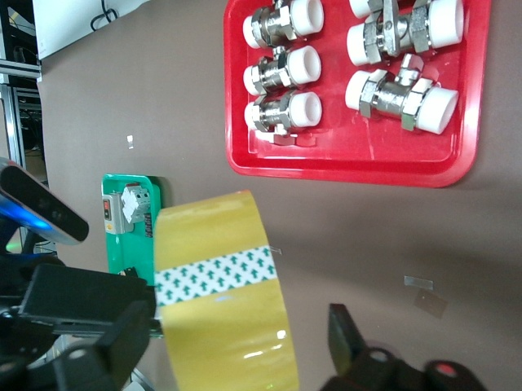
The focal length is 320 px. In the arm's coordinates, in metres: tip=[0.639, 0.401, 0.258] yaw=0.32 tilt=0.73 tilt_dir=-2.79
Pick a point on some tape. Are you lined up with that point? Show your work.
Tape: pixel (220, 327)
Spot straight below the gripper: (242, 311)
Error right in the picture ≈ 0.004 m
Error up in the picture ≈ 0.001 m
Picture right, in the arm's axes = (cos(yaw), sin(yaw)) = (cos(0.32), sin(0.32)) = (0.949, 0.315)
Picture up, in the arm's axes = (-sin(yaw), cos(yaw)) = (-0.315, 0.949)
Move = error right × picture right + error up × picture up = 0.004 × (0.949, 0.315) + 0.001 × (-0.315, 0.949) = (0.003, 0.002) m
Goal = tip + move = (0.639, 0.401) + (0.003, 0.002) = (0.642, 0.403) m
Distance to move = √(0.003² + 0.002²) = 0.004 m
Lined up (within 0.02 m)? 0.004 < 0.02, so yes
